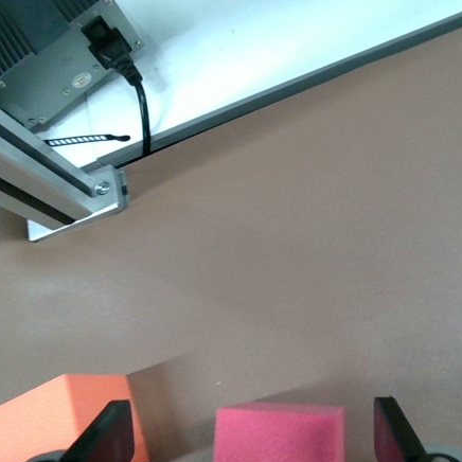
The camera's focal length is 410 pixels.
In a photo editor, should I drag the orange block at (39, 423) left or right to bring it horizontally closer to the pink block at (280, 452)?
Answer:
right
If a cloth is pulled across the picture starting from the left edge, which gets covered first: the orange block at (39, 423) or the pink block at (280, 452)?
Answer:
the orange block
